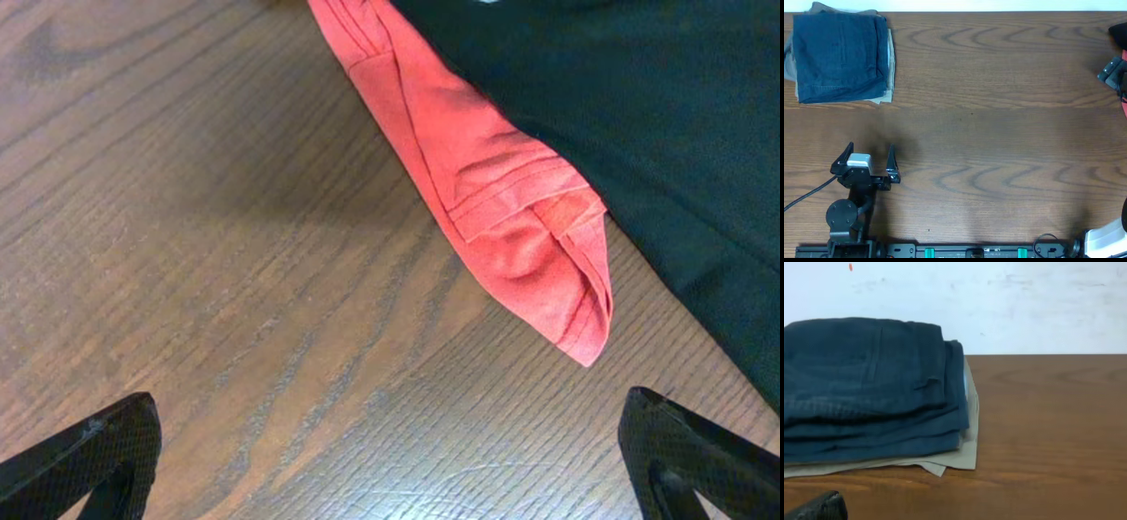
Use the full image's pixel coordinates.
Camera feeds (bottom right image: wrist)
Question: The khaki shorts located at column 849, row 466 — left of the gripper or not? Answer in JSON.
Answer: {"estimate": true}

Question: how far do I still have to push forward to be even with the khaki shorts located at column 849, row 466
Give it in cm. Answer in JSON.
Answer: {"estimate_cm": 18.9}

